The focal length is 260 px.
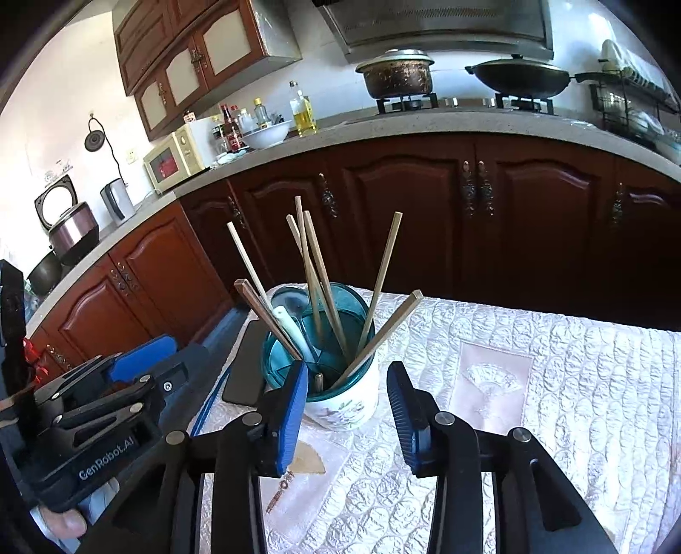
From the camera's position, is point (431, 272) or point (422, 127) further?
point (431, 272)

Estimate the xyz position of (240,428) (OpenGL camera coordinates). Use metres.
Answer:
(-0.033, -0.040, -0.073)

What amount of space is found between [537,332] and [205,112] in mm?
1824

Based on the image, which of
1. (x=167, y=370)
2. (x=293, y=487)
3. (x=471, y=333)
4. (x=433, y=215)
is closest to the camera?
(x=167, y=370)

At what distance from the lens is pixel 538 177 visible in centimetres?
43.8

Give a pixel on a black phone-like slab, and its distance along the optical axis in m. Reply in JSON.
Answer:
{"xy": [247, 362], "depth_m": 0.398}

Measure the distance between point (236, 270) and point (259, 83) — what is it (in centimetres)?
99.7

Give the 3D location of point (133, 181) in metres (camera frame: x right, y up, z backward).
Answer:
(-1.246, 0.716, -1.067)

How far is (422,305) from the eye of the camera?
0.342 metres

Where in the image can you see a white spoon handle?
[291, 327]

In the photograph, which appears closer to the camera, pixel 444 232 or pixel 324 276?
pixel 324 276

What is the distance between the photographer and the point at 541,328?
0.851 feet

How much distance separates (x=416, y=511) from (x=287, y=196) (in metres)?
0.829

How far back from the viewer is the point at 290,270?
1007 mm

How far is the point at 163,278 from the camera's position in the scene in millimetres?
960

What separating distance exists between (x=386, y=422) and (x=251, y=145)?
2.899 feet

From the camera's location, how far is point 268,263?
1022 millimetres

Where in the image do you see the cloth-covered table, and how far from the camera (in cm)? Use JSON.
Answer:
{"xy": [553, 383], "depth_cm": 23.4}

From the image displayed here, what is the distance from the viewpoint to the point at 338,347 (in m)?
0.291

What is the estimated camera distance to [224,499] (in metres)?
0.045
